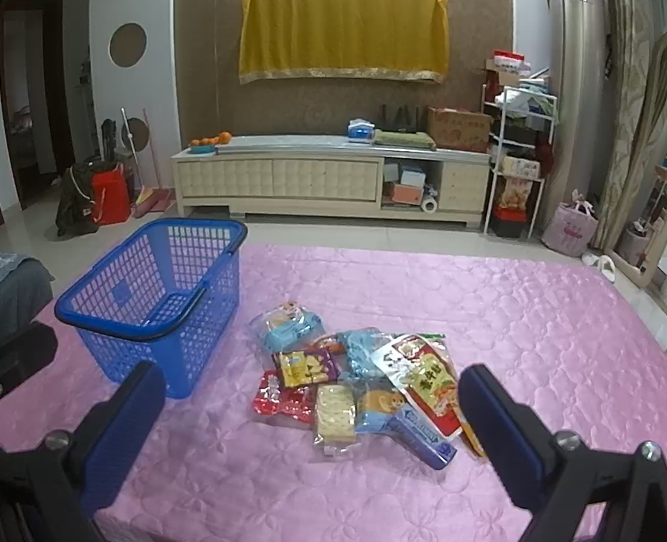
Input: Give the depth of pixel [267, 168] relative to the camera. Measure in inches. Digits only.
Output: 65.6
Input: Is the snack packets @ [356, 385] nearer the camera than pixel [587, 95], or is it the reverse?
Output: snack packets @ [356, 385]
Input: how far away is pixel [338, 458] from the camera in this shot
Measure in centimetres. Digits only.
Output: 32.3
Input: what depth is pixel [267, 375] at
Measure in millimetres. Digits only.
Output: 388
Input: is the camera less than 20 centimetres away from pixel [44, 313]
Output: No
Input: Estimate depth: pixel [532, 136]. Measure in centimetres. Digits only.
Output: 147.9
